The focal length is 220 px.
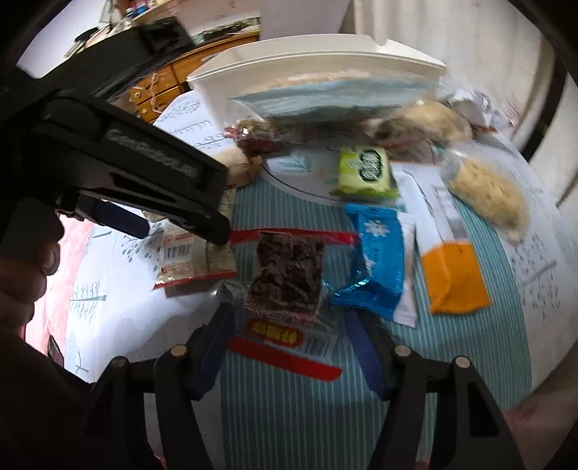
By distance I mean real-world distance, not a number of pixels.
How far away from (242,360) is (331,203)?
0.126m

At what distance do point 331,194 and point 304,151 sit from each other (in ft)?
0.208

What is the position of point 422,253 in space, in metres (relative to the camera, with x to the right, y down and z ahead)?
(0.086, 0.003, 0.124)

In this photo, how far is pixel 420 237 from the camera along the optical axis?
5.07 inches

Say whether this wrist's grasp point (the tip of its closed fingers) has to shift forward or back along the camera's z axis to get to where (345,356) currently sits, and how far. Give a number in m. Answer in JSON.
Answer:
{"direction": "back", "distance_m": 0.018}

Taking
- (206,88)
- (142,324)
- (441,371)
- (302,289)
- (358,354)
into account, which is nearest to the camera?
(441,371)

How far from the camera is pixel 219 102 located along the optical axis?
206mm

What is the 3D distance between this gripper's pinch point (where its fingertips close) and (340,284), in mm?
34

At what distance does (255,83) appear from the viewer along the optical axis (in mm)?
187

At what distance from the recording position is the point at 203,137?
24.8 centimetres

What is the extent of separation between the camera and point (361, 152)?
166mm

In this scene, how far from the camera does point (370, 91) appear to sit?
11.7 centimetres

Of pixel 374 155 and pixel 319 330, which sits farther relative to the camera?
pixel 374 155

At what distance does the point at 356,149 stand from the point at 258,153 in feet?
0.299

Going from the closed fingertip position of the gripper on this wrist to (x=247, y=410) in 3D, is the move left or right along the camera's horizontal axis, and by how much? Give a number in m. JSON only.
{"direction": "left", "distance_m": 0.026}

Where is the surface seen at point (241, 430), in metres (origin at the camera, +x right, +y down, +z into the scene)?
(-0.028, 0.105, 0.095)

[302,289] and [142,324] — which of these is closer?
[302,289]

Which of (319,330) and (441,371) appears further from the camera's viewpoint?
(319,330)

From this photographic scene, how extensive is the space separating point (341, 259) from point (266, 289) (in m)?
0.054

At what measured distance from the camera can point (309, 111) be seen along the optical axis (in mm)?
146

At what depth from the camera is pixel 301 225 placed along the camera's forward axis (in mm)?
157

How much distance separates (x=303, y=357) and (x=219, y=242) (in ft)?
0.275

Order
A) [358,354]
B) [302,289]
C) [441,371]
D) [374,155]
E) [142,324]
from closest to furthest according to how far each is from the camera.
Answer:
[441,371]
[358,354]
[302,289]
[142,324]
[374,155]

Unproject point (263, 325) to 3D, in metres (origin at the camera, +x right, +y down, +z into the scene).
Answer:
(-0.015, 0.045, 0.125)

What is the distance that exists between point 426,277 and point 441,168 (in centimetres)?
10.4

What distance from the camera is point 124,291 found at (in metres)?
0.151

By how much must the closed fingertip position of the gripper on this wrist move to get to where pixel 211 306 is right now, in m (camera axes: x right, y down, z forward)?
(-0.053, 0.001, 0.007)
